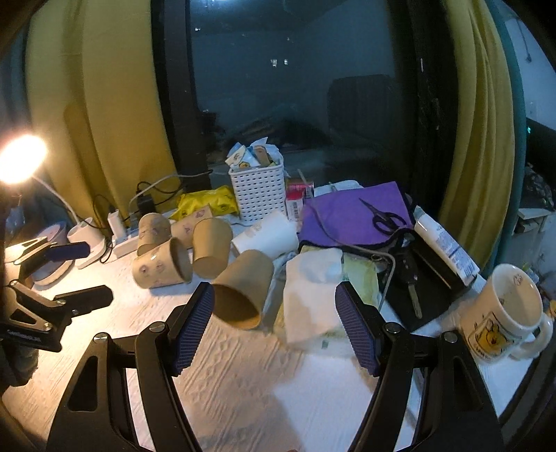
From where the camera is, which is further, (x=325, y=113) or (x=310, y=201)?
(x=325, y=113)

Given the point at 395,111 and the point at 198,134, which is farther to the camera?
the point at 395,111

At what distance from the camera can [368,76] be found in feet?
1.856

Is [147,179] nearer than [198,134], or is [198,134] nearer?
[147,179]

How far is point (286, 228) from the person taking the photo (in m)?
0.303

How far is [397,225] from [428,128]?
1.926ft

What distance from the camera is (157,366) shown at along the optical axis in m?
0.051

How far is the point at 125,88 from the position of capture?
0.910 feet

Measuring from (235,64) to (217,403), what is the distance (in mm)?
622

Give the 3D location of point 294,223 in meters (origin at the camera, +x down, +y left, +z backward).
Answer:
(-0.007, -0.039, -0.417)

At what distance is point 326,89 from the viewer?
0.533 meters

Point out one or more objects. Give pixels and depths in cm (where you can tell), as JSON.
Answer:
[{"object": "tissue pack", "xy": [323, 295], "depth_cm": 18.8}, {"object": "white basket", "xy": [259, 193], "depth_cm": 39.7}, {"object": "yellow-bear mug", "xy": [504, 313]}, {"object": "white cup", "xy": [266, 234], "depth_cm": 29.9}, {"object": "lit lamp", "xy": [21, 163]}]

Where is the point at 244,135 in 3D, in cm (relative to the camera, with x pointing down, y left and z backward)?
(-23.2, 7.6, -50.6)

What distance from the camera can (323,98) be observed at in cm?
54.4

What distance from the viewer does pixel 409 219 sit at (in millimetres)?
314

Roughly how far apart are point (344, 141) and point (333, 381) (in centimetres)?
67.9

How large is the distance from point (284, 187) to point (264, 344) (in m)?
0.280

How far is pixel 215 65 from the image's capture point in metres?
0.383
